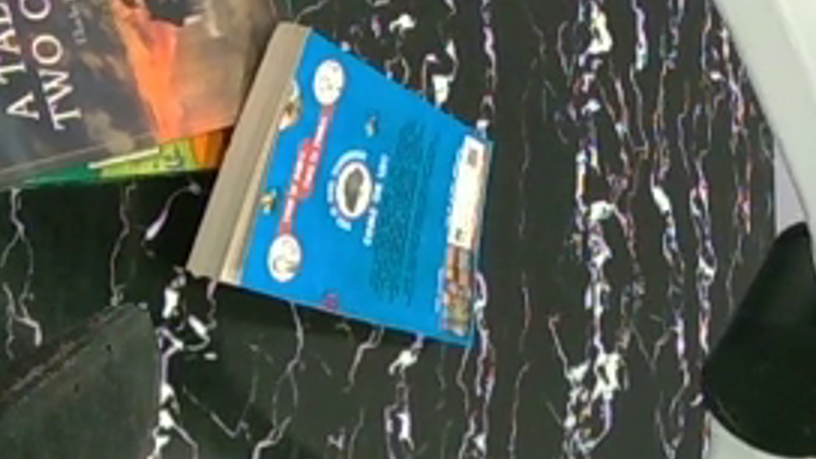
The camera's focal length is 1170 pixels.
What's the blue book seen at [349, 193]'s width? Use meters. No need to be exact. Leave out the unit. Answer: 0.13
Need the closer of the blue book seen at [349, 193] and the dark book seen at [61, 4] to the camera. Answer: dark book
